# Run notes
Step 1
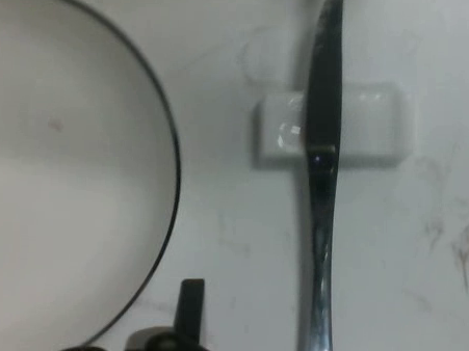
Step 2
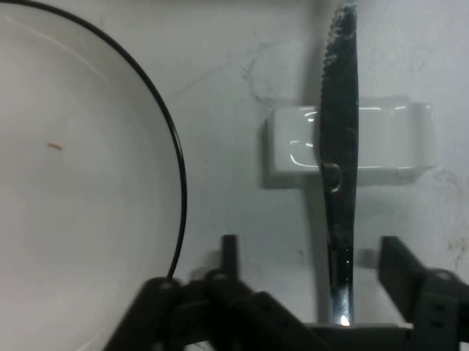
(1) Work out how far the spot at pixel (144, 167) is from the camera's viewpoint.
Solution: Around 21.0 centimeters
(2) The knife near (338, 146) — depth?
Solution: Around 19.4 centimeters
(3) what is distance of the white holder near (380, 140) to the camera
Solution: Around 19.8 centimeters
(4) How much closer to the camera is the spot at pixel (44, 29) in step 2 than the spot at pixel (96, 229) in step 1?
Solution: 10.1 centimeters
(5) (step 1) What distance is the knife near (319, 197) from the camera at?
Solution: Around 30.1 centimeters
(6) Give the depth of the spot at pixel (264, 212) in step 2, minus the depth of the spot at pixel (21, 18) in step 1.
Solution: -10.4 centimeters
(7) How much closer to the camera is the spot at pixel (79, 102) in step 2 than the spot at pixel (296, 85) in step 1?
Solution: 10.0 centimeters
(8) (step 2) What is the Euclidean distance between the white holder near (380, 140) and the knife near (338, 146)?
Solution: Around 2.0 centimeters
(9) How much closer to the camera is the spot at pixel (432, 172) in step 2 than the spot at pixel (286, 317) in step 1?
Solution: 9.6 centimeters
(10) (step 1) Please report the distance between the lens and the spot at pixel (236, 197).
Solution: Around 31.0 centimeters
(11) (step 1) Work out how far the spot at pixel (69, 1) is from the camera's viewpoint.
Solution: Around 30.0 centimeters
